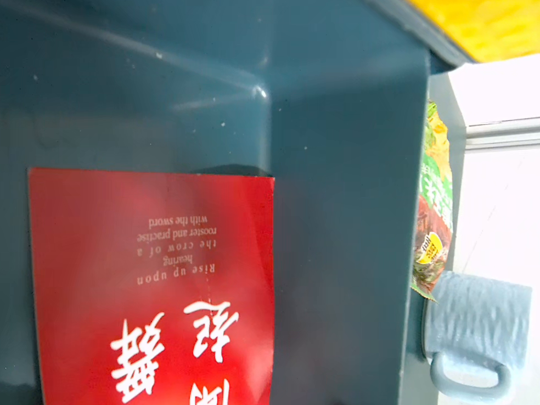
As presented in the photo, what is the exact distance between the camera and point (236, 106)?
11.9cm

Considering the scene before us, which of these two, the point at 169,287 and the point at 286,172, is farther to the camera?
the point at 286,172

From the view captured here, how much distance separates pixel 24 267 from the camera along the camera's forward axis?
0.234ft

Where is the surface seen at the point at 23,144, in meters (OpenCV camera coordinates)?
(-0.052, -0.012, 0.071)

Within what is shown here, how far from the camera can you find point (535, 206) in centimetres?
57.5

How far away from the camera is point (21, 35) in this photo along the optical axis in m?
0.07

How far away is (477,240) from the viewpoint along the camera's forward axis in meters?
0.60

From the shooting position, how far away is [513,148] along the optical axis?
1.975 ft

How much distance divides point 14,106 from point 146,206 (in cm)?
3.7

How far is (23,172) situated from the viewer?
7.1 centimetres

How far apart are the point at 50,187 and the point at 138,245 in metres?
0.03

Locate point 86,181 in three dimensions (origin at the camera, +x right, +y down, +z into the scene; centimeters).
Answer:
(-4.3, -0.5, 8.1)

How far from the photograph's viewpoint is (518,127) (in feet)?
1.96

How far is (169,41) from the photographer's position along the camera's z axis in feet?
0.32

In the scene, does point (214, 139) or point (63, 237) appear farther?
point (214, 139)

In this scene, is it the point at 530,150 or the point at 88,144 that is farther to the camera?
the point at 530,150

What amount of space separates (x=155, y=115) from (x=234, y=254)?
46 millimetres

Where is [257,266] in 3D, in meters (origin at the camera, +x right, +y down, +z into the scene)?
(-0.005, 0.020, 0.123)

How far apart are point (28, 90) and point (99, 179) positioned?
0.075ft

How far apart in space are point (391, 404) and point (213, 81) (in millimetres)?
99

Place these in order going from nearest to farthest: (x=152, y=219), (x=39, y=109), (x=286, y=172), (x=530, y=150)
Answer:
1. (x=39, y=109)
2. (x=152, y=219)
3. (x=286, y=172)
4. (x=530, y=150)

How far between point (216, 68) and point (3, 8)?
2.22 inches

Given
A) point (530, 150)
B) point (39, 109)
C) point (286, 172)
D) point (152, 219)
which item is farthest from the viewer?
point (530, 150)
